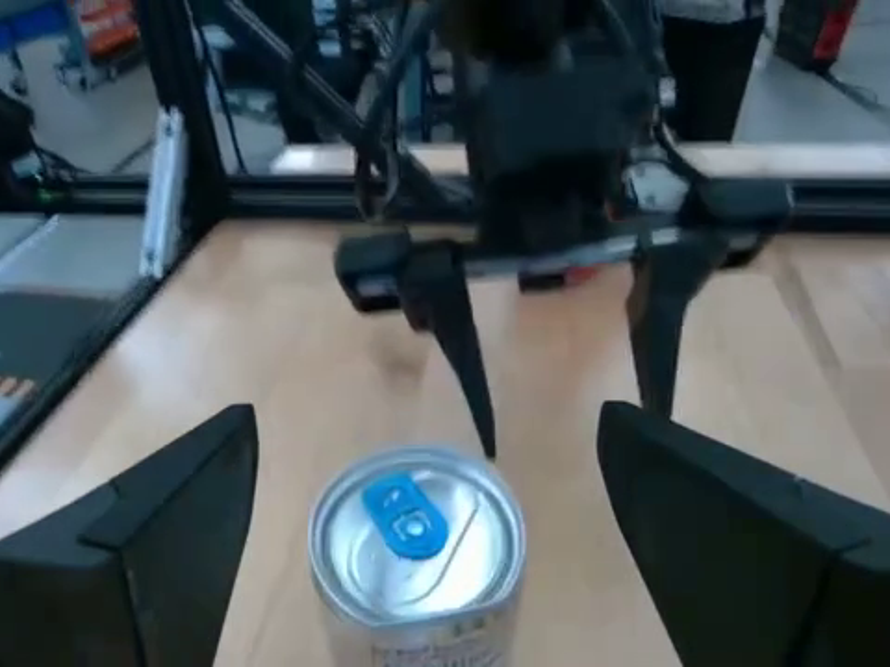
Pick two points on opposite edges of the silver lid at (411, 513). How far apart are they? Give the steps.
Actual size: about 4.2 cm
Opposite edges: (401, 449), (429, 617)
Apparent size = sqrt((429 - 401)^2 + (617 - 449)^2) = 170 px
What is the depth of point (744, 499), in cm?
6.9
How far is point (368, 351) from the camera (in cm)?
40.3
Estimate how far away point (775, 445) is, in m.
0.309
